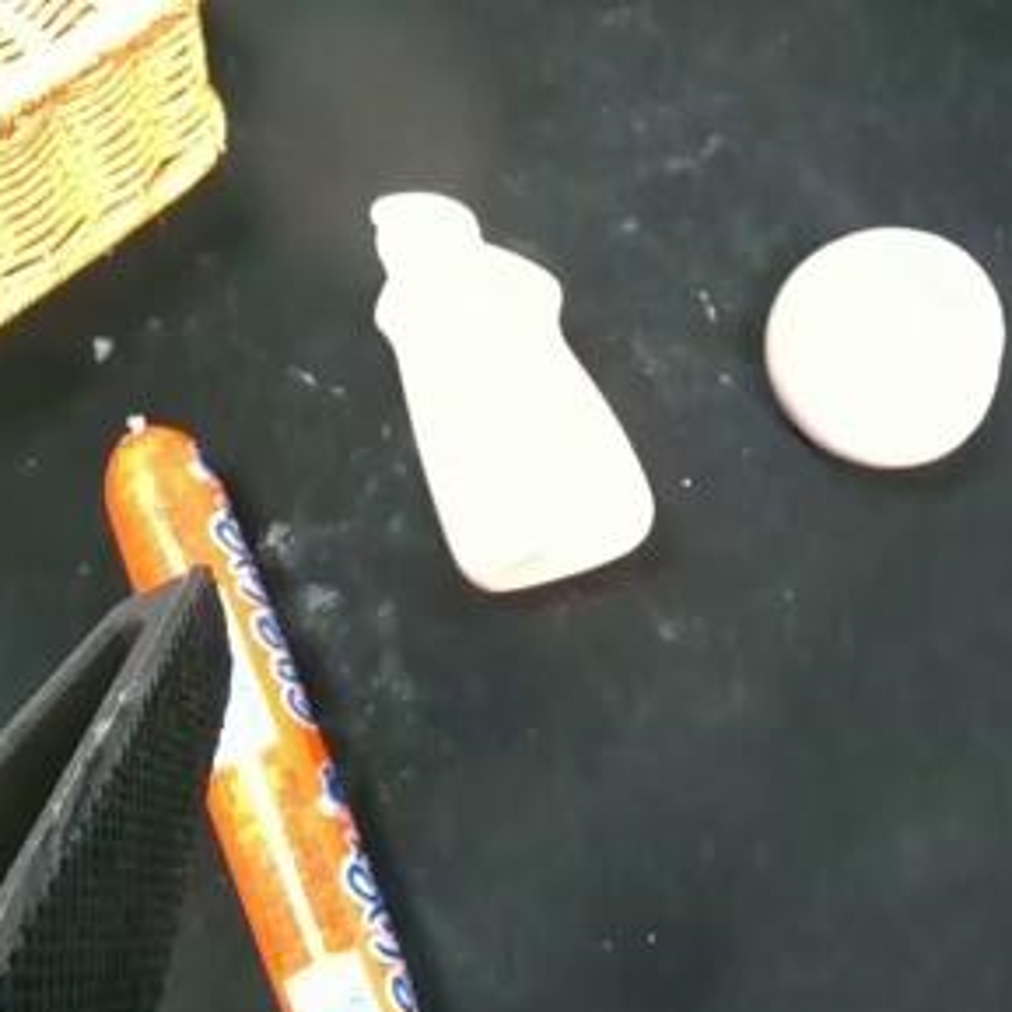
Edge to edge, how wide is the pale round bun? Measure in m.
0.066 m
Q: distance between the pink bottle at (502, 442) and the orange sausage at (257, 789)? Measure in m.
0.106 m
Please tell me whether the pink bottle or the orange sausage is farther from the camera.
the pink bottle
